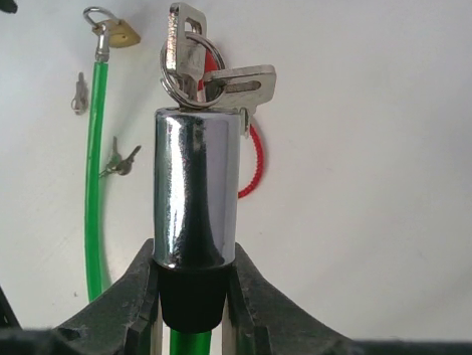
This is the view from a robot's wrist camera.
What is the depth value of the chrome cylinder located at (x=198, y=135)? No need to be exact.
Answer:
Roughly 0.10 m
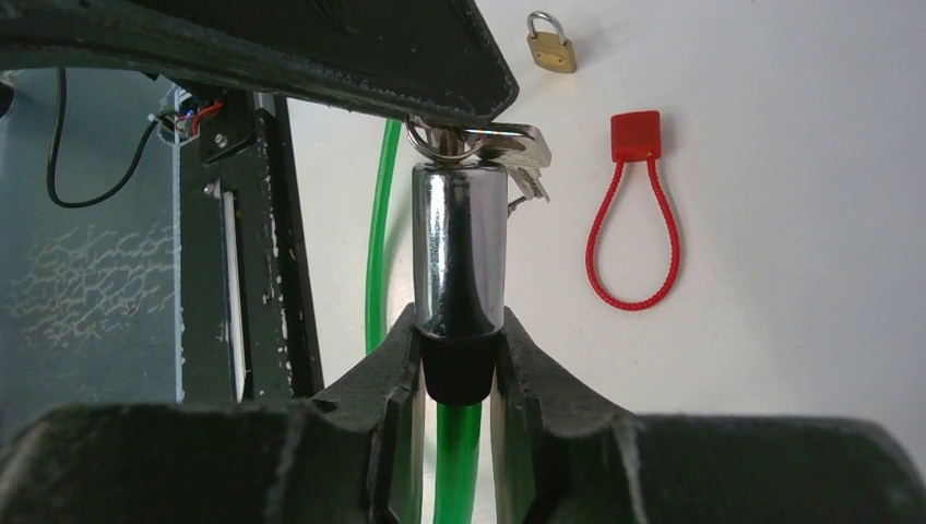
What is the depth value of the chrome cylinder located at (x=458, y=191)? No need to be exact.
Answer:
Roughly 0.10 m
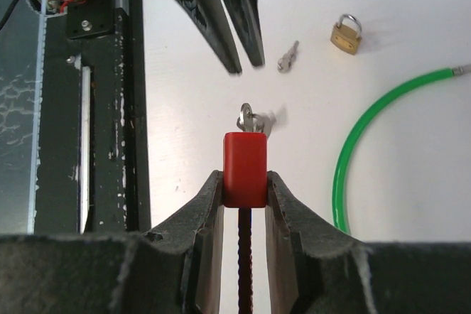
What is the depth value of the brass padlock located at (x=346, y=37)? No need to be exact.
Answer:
Roughly 0.36 m
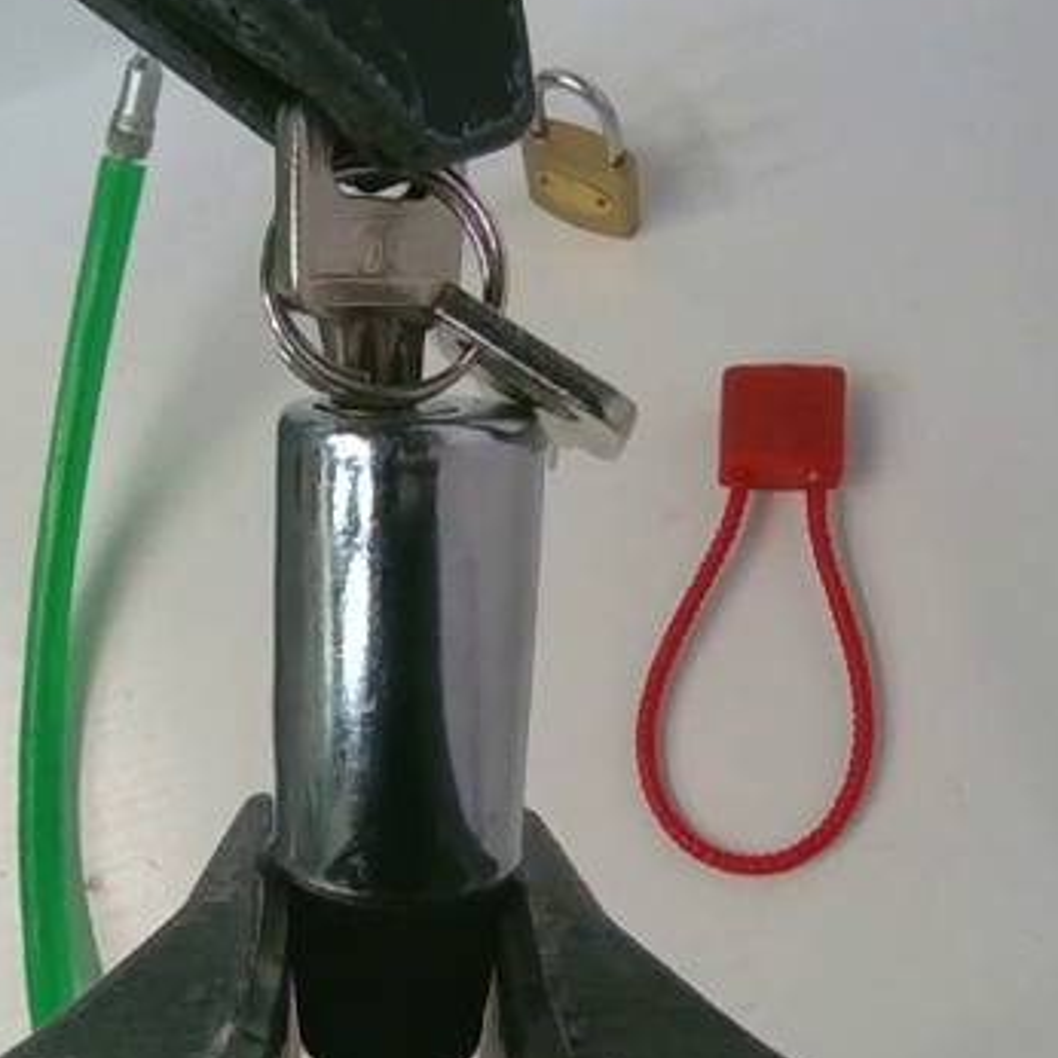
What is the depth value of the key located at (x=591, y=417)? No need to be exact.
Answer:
Roughly 0.11 m
